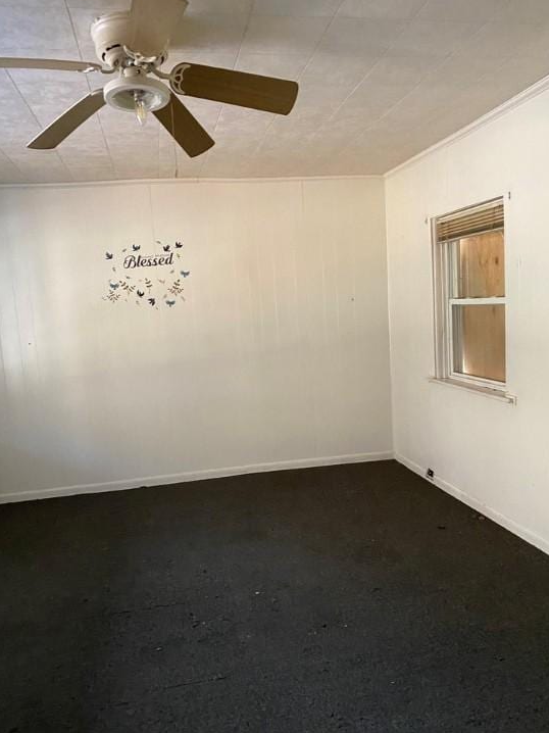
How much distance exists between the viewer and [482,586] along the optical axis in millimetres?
2540

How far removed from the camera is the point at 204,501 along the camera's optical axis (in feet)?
12.8

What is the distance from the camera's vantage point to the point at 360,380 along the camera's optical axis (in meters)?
4.57

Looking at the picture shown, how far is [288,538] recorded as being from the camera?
10.5ft

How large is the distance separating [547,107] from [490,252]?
90 centimetres

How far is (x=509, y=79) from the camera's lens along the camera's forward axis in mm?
2507

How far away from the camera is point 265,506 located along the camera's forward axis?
373 centimetres

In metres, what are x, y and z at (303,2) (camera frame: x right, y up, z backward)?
(0.10, 1.24, -1.76)

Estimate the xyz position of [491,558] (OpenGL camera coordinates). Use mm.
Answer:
(1200, -1065, -2784)

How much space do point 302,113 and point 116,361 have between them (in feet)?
7.96

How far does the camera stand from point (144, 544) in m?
3.25

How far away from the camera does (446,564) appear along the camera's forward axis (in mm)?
2777

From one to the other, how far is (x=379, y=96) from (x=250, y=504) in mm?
2781

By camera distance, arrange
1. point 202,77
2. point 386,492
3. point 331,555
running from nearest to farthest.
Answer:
1. point 202,77
2. point 331,555
3. point 386,492

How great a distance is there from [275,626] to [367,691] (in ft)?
1.83

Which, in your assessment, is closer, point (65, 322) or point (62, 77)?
point (62, 77)

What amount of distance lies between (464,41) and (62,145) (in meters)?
2.29

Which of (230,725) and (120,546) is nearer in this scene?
(230,725)

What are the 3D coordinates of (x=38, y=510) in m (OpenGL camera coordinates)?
(-1.84, -1.12, -3.91)

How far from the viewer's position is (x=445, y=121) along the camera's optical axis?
10.1ft

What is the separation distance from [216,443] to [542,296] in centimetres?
278

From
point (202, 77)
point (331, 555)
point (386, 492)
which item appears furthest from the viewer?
point (386, 492)

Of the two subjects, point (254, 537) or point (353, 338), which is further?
point (353, 338)
